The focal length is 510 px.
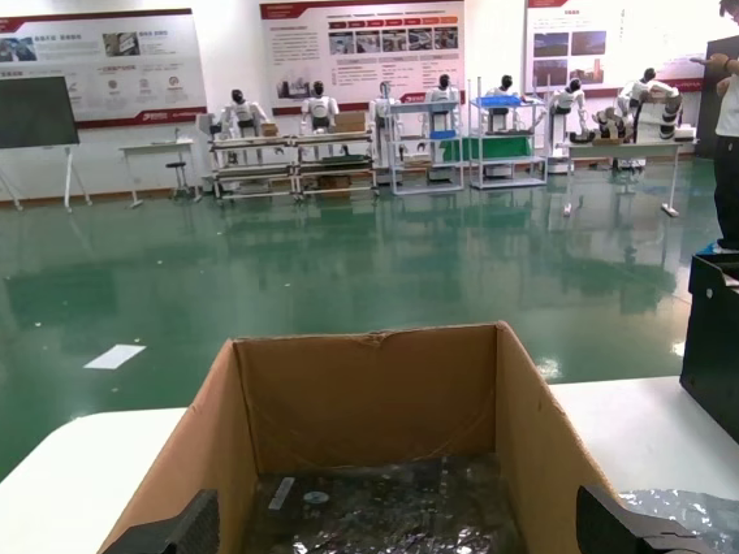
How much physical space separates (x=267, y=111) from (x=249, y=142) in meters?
0.85

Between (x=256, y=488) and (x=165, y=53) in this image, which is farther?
(x=165, y=53)

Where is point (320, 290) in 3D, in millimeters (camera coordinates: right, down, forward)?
(-315, 89, 3333)

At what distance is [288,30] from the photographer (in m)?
6.41

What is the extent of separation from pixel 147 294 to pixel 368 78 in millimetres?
4379

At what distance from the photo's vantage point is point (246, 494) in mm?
439

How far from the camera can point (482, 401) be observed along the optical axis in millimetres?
460

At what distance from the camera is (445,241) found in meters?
4.25

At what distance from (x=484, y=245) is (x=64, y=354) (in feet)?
9.66

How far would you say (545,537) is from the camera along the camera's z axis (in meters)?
0.34

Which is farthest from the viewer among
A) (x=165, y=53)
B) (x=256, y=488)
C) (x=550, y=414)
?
(x=165, y=53)

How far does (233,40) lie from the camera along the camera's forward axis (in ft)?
21.00

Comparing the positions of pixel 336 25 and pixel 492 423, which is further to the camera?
pixel 336 25

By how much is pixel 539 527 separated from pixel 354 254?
371.8 centimetres

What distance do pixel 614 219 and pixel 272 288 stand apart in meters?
3.16

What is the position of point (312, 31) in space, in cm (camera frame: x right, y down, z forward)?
(-70.5, -306.4, 642.8)

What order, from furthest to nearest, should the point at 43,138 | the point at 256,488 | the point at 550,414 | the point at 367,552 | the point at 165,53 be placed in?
the point at 165,53
the point at 43,138
the point at 256,488
the point at 367,552
the point at 550,414

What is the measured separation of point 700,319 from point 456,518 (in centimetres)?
36.1

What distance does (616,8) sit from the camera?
628.8cm

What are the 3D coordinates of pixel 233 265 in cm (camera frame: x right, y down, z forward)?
(-104.8, -8.4, 397.1)

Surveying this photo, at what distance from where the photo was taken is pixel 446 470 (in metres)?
0.47

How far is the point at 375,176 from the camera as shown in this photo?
20.677 feet

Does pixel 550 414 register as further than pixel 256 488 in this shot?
No
